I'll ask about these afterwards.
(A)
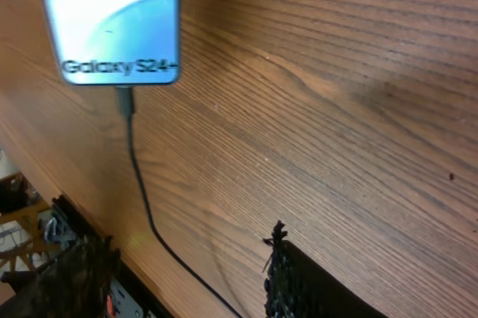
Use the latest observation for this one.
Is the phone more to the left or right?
left

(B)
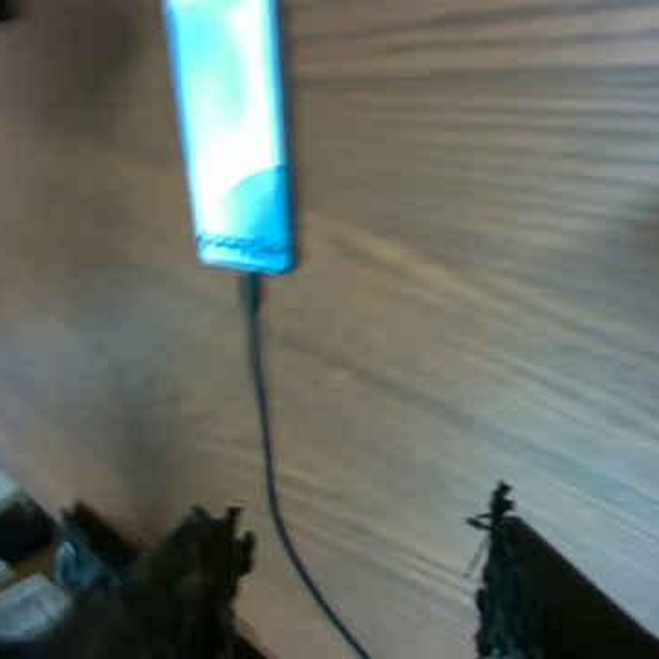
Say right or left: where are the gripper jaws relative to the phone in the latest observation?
right

